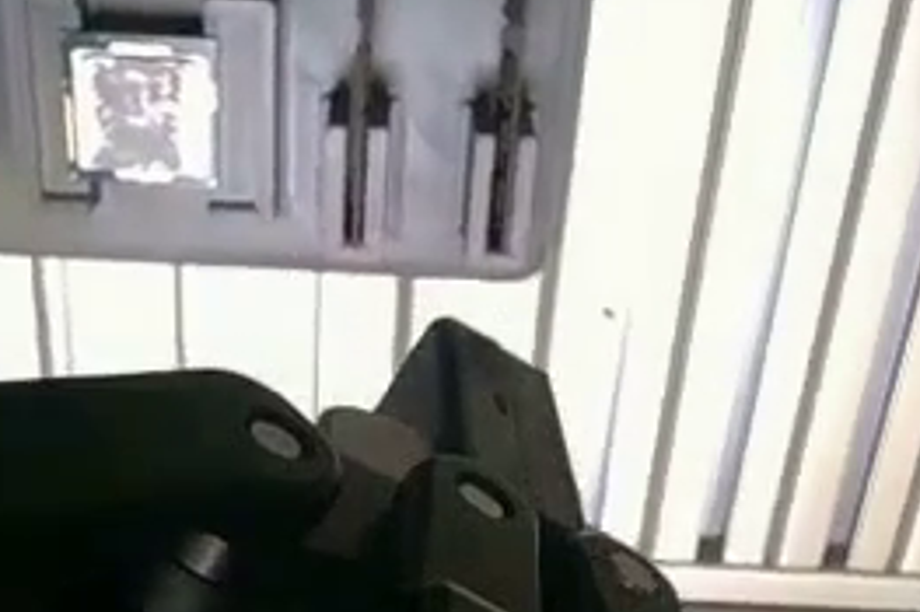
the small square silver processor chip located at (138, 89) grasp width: 1.4 inches
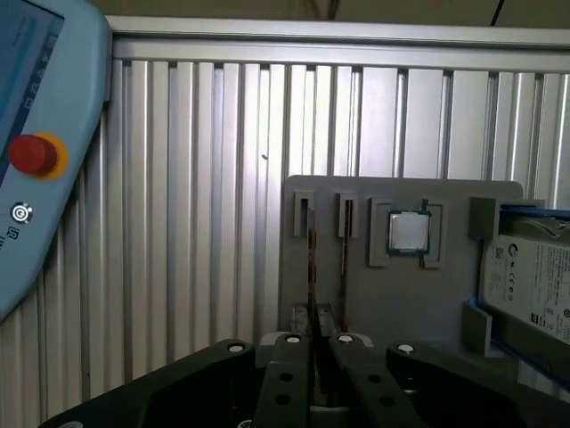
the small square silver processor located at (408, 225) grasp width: 1.3 inches
